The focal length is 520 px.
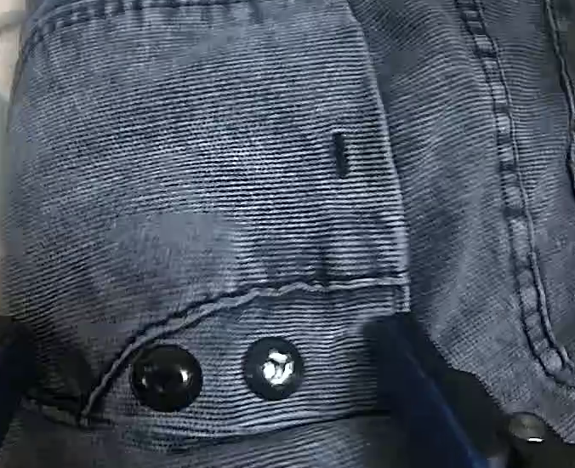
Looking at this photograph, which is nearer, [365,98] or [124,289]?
[124,289]

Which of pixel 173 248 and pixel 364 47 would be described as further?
pixel 364 47

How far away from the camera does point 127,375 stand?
0.100 meters

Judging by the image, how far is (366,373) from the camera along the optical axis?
0.368ft

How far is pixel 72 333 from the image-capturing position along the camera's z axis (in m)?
0.104

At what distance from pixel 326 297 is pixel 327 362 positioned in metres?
0.014

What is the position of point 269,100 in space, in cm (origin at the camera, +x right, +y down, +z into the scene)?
(-0.4, -3.1, 12.0)

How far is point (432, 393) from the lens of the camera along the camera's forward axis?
0.087m

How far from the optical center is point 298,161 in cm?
11.8

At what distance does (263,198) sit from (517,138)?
80 mm

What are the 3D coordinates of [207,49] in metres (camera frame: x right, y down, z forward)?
(-0.019, -0.045, 0.122)

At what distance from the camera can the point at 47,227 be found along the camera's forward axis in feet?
0.361

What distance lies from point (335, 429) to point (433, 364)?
2.7 cm

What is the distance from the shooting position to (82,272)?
0.106 m

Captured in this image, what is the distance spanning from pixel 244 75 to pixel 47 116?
5.0 centimetres

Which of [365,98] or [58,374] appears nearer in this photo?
[58,374]

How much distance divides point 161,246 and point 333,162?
0.043 m

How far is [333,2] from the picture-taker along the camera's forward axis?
0.430ft

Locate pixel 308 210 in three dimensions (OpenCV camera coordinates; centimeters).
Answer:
(0.5, -0.5, 11.6)

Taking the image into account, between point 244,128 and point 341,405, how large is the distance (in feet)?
0.215

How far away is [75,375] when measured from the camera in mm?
102
